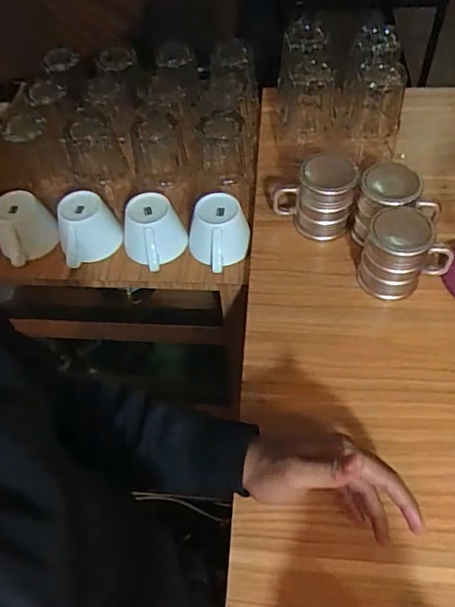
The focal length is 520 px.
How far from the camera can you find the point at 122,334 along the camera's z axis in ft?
2.80

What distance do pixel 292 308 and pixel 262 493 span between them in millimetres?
271

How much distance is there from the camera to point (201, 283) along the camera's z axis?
0.71 m

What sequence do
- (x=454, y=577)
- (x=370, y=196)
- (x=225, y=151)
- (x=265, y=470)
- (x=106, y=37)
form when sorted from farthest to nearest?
(x=106, y=37) > (x=225, y=151) > (x=370, y=196) > (x=454, y=577) > (x=265, y=470)

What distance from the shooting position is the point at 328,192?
0.63 metres

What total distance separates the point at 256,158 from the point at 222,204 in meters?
0.14

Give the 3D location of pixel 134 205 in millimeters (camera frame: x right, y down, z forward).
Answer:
(-129, -135, 717)

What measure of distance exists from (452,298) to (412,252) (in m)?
0.10

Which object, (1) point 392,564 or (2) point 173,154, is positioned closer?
(1) point 392,564

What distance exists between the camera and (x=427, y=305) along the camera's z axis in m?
0.63

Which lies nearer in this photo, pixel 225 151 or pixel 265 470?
pixel 265 470

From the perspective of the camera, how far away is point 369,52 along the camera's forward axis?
0.76 m

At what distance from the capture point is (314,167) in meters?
0.64

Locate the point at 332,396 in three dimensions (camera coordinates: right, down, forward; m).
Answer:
(0.116, 0.102, 0.567)

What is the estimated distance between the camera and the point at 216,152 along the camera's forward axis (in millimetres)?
720

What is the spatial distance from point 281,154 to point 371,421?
1.467 feet

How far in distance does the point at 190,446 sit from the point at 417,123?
64.1cm

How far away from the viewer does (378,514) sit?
0.45 meters

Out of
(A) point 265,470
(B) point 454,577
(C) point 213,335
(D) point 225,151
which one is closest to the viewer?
(A) point 265,470

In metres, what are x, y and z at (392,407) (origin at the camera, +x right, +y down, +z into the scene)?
(0.178, 0.112, 0.557)

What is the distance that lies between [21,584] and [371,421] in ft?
1.39

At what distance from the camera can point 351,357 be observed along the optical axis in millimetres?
594
